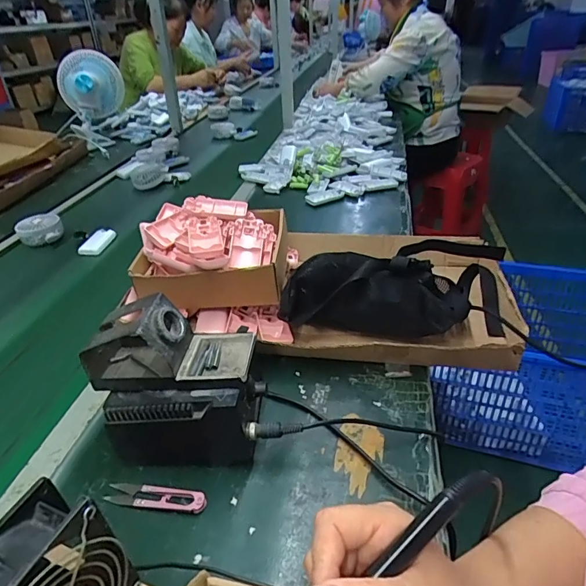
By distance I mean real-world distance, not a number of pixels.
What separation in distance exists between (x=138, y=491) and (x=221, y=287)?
0.909 ft

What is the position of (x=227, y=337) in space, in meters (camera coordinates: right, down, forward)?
(-0.072, 0.050, 0.487)

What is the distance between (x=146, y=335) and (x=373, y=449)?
26.8 cm

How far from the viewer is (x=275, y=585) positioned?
0.368 meters

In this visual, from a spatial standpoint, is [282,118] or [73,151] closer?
[73,151]

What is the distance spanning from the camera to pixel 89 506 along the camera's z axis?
0.846 feet

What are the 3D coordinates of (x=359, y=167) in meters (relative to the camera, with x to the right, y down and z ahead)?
(0.187, -0.354, 1.238)

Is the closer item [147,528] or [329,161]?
[147,528]

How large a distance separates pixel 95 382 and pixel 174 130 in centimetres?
164.2

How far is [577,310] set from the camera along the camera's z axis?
1402mm

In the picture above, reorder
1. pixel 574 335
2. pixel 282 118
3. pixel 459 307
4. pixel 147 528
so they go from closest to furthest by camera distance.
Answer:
pixel 147 528
pixel 459 307
pixel 574 335
pixel 282 118

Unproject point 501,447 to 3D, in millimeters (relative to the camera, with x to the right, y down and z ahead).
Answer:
(604, 447, 1274)

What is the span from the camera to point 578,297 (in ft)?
4.558

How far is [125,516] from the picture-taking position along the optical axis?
0.423 meters

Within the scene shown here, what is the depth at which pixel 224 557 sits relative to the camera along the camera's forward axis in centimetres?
39.4

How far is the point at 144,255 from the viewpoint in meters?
0.633

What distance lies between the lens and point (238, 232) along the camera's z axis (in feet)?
2.111

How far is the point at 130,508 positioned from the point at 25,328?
1.461 feet

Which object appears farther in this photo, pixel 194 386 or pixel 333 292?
pixel 333 292

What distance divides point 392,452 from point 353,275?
0.223 m

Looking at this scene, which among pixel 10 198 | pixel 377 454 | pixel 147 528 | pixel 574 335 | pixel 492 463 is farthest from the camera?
pixel 574 335

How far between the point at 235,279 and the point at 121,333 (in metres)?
0.216

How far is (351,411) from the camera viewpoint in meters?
0.520
